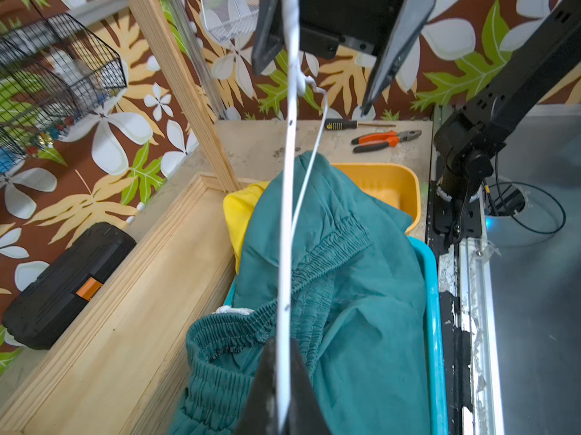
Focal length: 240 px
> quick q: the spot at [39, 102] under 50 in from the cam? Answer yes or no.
yes
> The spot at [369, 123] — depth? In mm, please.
699 mm
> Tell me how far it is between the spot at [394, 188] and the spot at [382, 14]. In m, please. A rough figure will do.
0.36 m
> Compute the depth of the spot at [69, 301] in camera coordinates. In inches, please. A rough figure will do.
18 in
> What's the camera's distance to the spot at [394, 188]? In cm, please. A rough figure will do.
51 cm
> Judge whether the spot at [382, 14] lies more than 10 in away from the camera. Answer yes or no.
no
